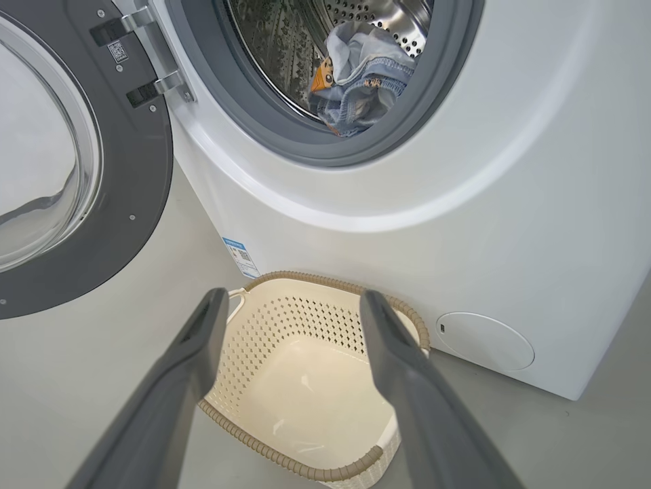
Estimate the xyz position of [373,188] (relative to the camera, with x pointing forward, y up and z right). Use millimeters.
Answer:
(347, 58, 49)

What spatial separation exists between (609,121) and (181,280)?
753mm

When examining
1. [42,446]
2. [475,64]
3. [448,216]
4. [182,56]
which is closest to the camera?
[475,64]

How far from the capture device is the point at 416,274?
0.369 metres

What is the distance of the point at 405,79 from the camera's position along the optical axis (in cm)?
30.9

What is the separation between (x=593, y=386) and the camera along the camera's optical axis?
379 millimetres

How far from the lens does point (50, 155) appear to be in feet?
1.091

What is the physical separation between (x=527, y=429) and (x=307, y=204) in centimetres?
34.4

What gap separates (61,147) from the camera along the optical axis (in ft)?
1.102

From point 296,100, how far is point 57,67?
270 mm

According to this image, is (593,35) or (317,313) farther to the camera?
(317,313)

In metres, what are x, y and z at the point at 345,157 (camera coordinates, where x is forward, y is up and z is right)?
(0.342, 0.089, 0.021)

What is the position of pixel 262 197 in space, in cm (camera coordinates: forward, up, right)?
(44.2, 6.4, -8.5)

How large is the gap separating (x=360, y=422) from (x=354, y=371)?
0.071m

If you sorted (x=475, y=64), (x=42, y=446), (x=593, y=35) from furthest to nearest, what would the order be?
1. (x=42, y=446)
2. (x=475, y=64)
3. (x=593, y=35)

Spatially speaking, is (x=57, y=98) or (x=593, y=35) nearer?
(x=593, y=35)

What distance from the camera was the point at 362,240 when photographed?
0.384 m

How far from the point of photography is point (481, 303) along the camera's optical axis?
344 millimetres

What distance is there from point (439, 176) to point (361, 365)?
298 millimetres

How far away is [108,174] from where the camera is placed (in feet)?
1.233

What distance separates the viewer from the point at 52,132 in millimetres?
325

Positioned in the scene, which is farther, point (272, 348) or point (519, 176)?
point (272, 348)

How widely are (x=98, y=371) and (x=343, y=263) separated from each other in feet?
1.735
